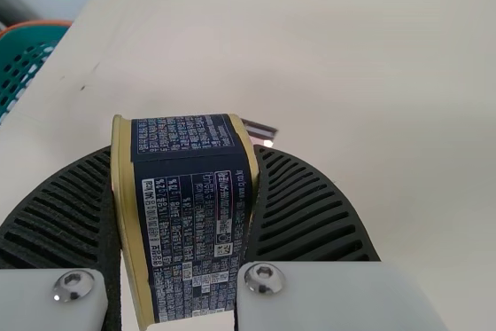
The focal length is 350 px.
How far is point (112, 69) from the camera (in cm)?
46.1
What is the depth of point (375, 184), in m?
0.26
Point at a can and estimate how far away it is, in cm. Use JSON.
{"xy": [184, 171], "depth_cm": 10.4}
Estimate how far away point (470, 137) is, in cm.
24.4
